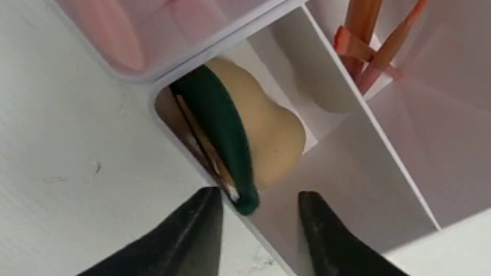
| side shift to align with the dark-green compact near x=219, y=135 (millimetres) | 12 left |
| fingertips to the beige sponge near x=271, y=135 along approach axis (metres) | 0.050 |
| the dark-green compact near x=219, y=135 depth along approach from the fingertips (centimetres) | 1.8 |
